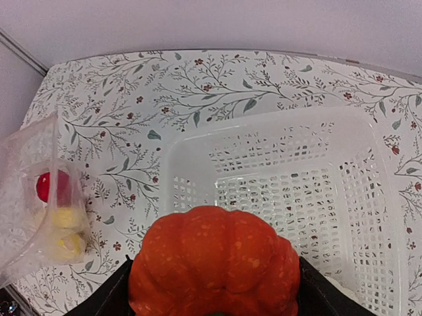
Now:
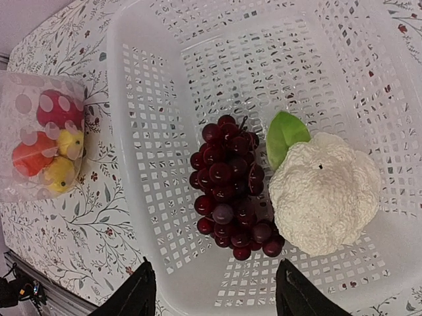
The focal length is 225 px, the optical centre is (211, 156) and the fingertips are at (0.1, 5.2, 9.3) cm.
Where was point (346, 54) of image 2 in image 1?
[356, 209]
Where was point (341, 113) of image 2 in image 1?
[341, 257]
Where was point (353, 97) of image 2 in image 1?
[354, 246]
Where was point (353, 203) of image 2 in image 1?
out of view
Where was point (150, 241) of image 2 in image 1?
out of view
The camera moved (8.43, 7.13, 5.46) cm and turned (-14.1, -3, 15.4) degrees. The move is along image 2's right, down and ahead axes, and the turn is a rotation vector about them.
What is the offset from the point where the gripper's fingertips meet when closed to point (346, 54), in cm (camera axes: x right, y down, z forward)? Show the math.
Same point in image 1: (356, 209)
Lens distortion: too large to triangulate
Depth ~ 21.0 cm
Right of the camera ~ 15.6 cm
Down from the camera ~ -11.9 cm
From the fingertips = (right, down, depth) - fingertips = (15.6, -11.9, 21.0) - (0.1, 5.2, 9.3) = (15.5, -17.1, 11.7) cm
Between the fingers? no
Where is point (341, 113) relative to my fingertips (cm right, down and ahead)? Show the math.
Same point in image 1: (341, 257)
Lens distortion: too large to triangulate
Depth ~ 22.0 cm
Right of the camera ~ 14.5 cm
Down from the camera ~ -4.8 cm
From the fingertips = (right, down, depth) - fingertips = (14.5, -4.8, 22.0) - (0.1, 5.2, 9.3) = (14.4, -10.0, 12.7) cm
Between the fingers? no
